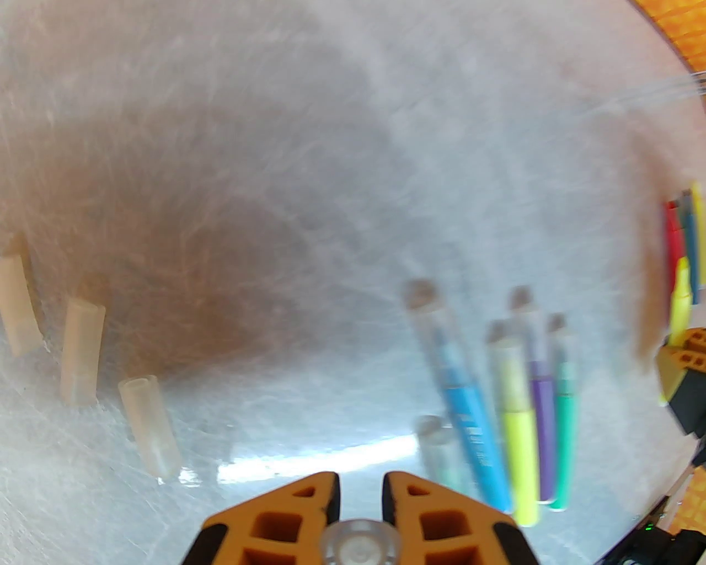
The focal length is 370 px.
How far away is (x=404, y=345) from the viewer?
5.82 inches

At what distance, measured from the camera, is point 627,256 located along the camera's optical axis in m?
0.199

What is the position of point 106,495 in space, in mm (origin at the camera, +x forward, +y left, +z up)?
(112, 105, -85)

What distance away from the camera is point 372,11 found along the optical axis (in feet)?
0.420

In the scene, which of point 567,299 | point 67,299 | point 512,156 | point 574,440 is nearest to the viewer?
point 67,299

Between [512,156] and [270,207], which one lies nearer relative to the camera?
[270,207]

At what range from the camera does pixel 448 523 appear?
69 mm

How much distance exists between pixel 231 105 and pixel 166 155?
3.0 centimetres

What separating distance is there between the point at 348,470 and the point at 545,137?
0.632 ft

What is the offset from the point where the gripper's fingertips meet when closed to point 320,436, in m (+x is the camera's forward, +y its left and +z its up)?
(0.049, 0.007, -0.010)

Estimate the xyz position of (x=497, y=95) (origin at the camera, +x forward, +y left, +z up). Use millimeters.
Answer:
(152, -73, 100)

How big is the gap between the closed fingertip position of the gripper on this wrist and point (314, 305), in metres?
0.061

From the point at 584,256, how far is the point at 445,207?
0.102 metres

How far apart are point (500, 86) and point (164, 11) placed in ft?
0.534

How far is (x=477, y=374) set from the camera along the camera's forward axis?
6.37 inches

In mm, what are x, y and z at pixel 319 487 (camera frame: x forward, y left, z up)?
(78, 7, -45)

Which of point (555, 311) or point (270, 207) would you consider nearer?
point (270, 207)

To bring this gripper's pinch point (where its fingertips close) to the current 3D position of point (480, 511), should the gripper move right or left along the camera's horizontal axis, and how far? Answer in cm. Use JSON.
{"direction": "right", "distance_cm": 3.3}

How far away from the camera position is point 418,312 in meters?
0.148

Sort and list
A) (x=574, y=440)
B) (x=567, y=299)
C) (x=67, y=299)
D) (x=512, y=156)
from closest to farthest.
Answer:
(x=67, y=299), (x=512, y=156), (x=567, y=299), (x=574, y=440)

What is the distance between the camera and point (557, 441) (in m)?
0.179

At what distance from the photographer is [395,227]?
0.141 metres

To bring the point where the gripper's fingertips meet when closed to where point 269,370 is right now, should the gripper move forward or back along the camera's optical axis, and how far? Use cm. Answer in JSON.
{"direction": "forward", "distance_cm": 4.0}

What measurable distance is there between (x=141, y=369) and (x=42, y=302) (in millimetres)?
50

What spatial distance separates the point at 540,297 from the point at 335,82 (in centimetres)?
13.9

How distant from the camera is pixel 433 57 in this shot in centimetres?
14.0

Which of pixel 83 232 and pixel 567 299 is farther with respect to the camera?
pixel 567 299
